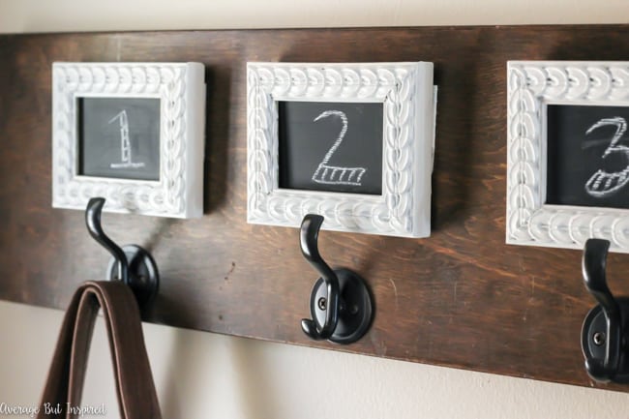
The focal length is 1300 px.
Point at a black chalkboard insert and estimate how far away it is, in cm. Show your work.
Pixel: (331, 146)
Edge pixels: (279, 138), (381, 155)
Size in pixels = sqrt((381 - 279)^2 + (155 - 138)^2) = 103 px
Actual size ≈ 7.1 cm
Distance = focal length * actual size / size in pixels = 1300 * 7.1 / 103 = 89.6 cm
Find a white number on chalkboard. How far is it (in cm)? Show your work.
Pixel: (334, 170)
Edge pixels: (332, 110), (339, 184)
Size in pixels = sqrt((339 - 332)^2 + (184 - 110)^2) = 74 px
Actual size ≈ 5.1 cm
Distance = focal length * actual size / size in pixels = 1300 * 5.1 / 74 = 89.6 cm
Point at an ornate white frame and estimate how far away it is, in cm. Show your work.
Pixel: (398, 145)
Edge pixels: (247, 124), (431, 163)
Size in pixels = sqrt((431 - 247)^2 + (163 - 124)^2) = 188 px
Actual size ≈ 12.6 cm
Distance = focal length * actual size / size in pixels = 1300 * 12.6 / 188 = 87.1 cm
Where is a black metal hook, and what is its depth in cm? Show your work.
Pixel: (603, 319)
Edge pixels: (594, 239), (610, 380)
Size in pixels = sqrt((610 - 594)^2 + (380 - 239)^2) = 142 px
Actual size ≈ 8.8 cm
Distance = focal length * actual size / size in pixels = 1300 * 8.8 / 142 = 80.6 cm
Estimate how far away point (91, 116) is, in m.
1.004
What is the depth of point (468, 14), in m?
0.877
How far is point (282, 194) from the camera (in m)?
0.911
